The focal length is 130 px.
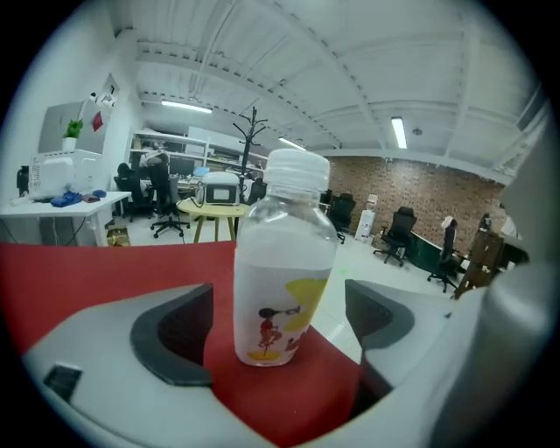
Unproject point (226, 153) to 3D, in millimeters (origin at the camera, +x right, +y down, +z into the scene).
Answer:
(-1673, -2075, 3566)

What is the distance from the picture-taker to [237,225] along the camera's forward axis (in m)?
1.495

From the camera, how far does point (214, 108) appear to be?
2.663 metres

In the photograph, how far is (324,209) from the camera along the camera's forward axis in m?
4.245

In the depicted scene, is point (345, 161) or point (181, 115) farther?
point (345, 161)

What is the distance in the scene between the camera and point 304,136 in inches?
153.07

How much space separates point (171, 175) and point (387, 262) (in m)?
4.972

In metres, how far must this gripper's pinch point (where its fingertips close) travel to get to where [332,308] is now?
1.437

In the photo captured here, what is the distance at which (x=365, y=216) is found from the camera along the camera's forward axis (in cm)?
335.8

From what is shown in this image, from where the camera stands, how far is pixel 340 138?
3593 mm

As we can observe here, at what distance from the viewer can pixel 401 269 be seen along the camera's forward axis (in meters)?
2.100

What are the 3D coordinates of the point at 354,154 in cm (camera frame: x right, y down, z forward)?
(232.4, -215.2, 362.0)

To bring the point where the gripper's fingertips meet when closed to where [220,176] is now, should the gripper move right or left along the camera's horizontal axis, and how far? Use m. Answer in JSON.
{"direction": "left", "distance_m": 0.473}

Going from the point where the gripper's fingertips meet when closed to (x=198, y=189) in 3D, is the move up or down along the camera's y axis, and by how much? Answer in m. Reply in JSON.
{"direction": "up", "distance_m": 0.304}

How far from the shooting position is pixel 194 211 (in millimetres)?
712

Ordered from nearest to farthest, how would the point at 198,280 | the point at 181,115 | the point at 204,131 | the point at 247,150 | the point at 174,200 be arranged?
1. the point at 198,280
2. the point at 247,150
3. the point at 174,200
4. the point at 181,115
5. the point at 204,131

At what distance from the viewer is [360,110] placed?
2.026 m

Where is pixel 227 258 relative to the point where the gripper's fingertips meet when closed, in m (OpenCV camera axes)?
(-0.138, 0.034, 0.187)

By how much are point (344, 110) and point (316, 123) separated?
3.291 ft

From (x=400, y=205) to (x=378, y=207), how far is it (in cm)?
62.4

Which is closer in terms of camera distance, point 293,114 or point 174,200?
point 174,200

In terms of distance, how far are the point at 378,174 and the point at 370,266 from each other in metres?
2.768

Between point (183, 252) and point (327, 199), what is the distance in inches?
173.06

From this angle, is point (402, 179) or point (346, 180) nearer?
point (402, 179)

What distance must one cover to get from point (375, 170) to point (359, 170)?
1.692ft

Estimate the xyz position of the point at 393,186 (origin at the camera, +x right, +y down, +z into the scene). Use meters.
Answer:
(3.119, -0.986, 2.983)

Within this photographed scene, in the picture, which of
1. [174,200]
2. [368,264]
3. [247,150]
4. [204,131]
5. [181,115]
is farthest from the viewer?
[204,131]
